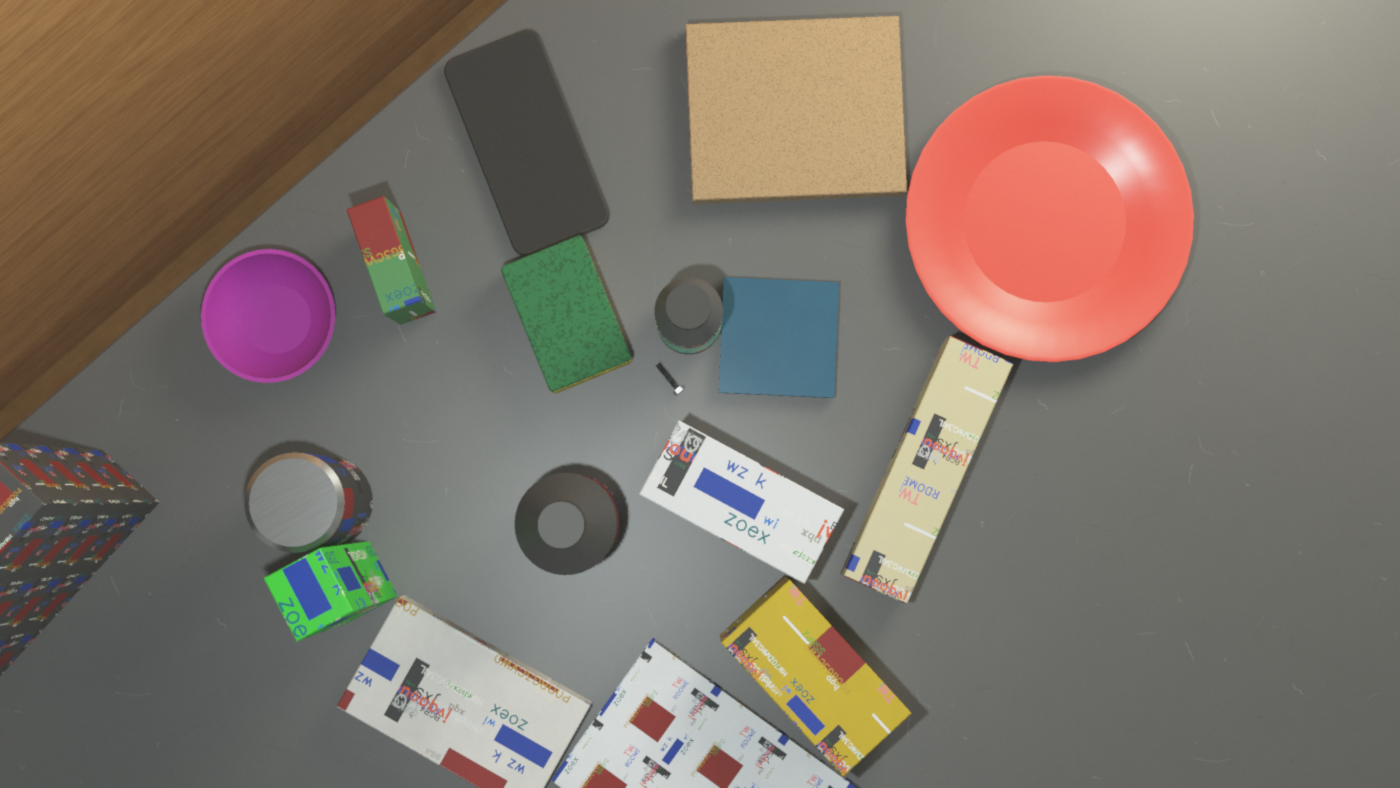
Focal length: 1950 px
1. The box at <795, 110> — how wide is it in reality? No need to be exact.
The box at <795, 110> is approximately 15 centimeters in width.
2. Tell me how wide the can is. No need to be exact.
The can is roughly 6 centimeters across.
